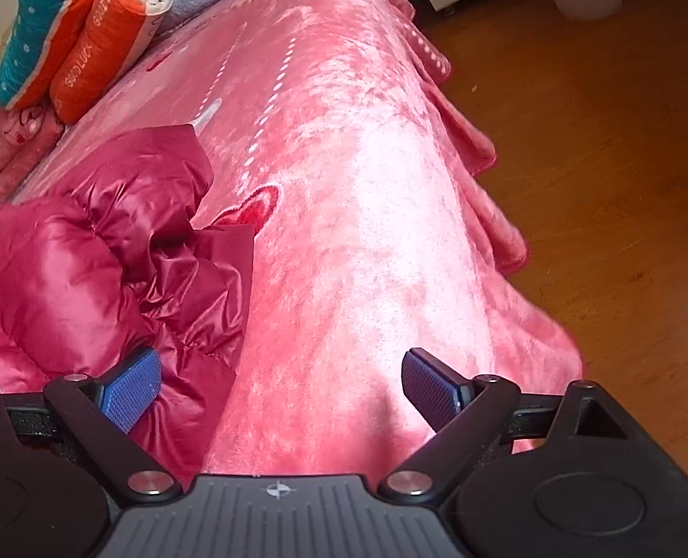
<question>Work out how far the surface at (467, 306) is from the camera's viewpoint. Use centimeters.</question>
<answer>26.4 cm</answer>
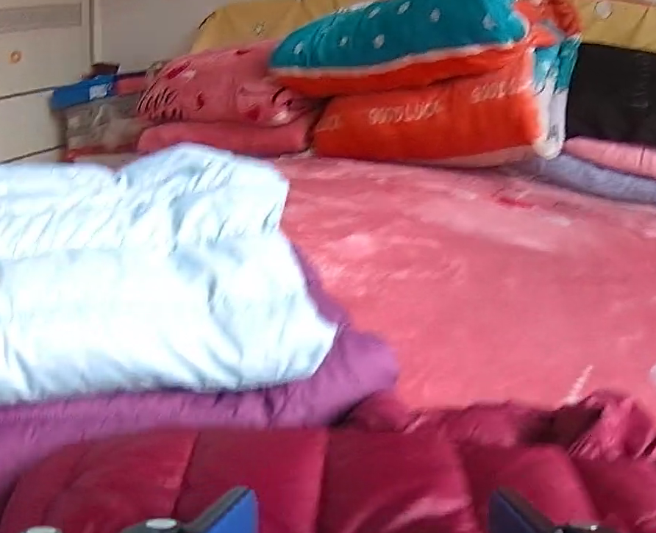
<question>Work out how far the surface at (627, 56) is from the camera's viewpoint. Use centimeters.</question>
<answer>109.3 cm</answer>
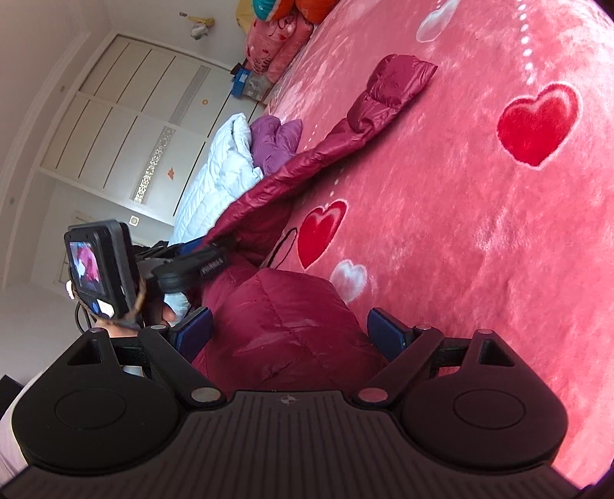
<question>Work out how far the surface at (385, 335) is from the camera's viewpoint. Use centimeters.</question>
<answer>11.1 cm</answer>
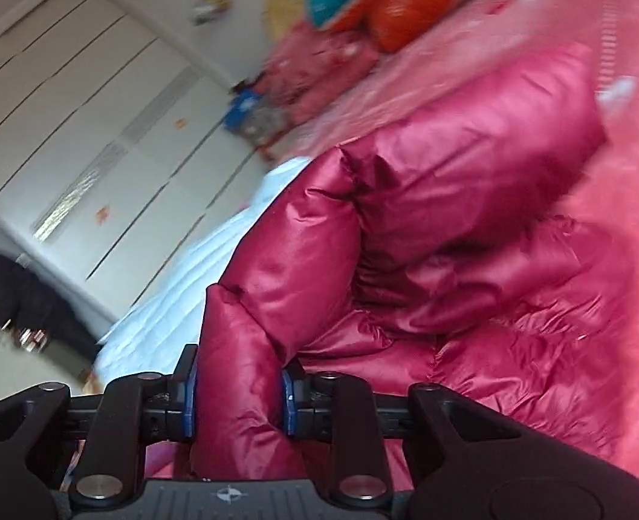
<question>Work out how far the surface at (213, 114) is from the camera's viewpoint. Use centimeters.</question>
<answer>260.7 cm</answer>
